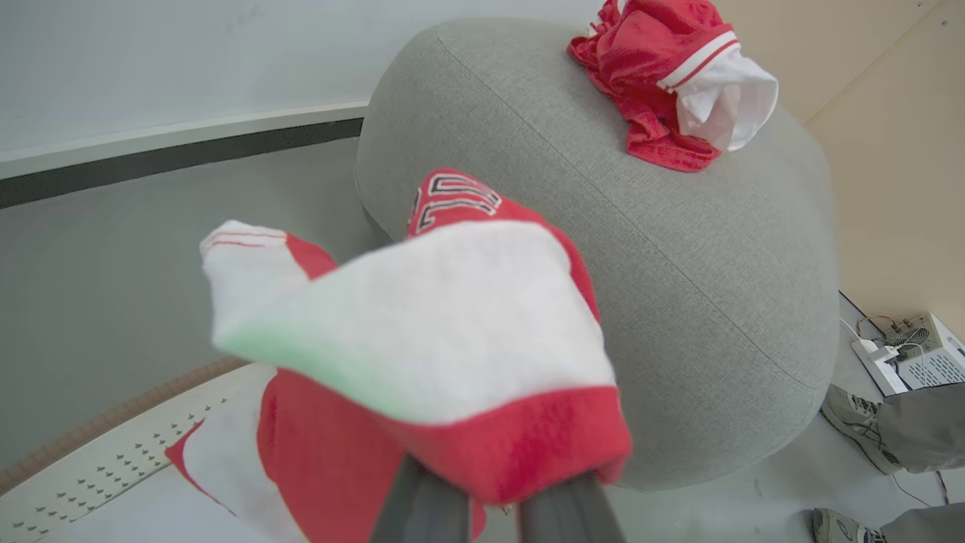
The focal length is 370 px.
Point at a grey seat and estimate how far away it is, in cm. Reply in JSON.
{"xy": [678, 250], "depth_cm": 30.7}
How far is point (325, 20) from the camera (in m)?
0.503
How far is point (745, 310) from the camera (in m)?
0.299
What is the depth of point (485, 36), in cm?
36.6
